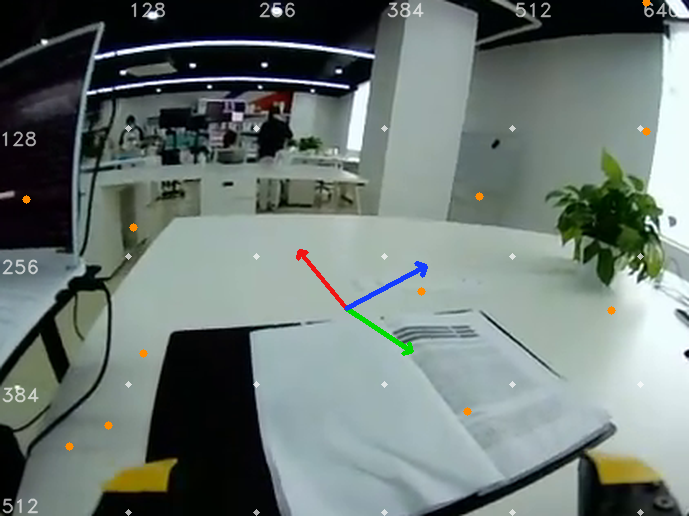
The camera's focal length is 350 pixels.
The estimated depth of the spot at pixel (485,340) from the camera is 0.45 meters.
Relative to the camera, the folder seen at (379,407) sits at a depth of 0.32 meters.
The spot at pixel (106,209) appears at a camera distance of 2.08 meters.
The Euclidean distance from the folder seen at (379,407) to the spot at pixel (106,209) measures 2.58 meters.
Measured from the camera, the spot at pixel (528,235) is 1.32 meters away.
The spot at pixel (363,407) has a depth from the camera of 0.32 meters.
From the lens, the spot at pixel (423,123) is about 2.84 meters away.
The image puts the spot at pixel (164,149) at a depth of 4.95 meters.
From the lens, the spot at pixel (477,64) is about 3.66 meters away.
